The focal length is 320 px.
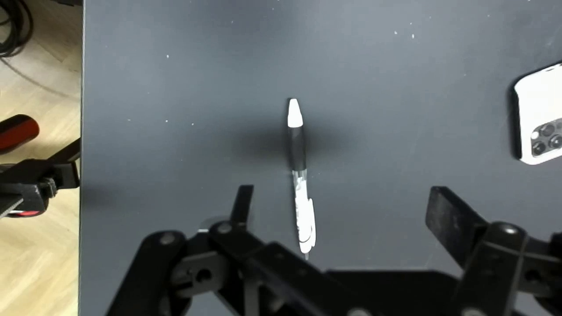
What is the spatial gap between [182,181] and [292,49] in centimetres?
12.6

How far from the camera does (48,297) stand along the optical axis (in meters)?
1.15

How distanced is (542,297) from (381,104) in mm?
158

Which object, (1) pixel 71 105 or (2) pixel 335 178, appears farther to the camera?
(1) pixel 71 105

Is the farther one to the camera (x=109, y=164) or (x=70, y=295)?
(x=70, y=295)

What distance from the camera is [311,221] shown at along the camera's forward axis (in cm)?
26.9

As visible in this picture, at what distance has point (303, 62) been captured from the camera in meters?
0.22

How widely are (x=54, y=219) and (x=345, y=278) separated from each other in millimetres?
1232

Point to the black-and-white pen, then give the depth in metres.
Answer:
(300,178), 0.252 metres

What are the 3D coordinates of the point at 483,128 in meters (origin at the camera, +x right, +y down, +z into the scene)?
(0.162, -0.025, 0.260)

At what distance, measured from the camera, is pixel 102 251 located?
25.9 centimetres

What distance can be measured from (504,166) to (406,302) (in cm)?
25.0

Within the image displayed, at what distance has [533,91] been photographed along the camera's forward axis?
0.25 meters

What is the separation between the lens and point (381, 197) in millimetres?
273

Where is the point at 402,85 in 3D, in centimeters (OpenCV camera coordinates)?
(8.9, -5.5, 23.9)

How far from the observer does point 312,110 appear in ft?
0.78

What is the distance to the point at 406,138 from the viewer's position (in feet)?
0.84

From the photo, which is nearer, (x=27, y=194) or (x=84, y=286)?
(x=27, y=194)
